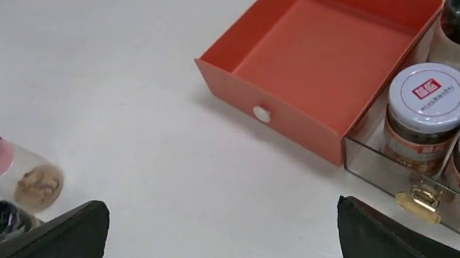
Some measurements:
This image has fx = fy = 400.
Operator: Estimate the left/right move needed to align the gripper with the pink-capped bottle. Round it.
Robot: 22 cm left
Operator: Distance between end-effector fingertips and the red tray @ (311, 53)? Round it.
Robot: 37 cm
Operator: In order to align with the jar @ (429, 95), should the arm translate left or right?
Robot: right
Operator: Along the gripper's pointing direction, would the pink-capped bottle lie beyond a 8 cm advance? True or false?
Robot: true
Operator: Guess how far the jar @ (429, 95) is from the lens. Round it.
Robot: 31 cm
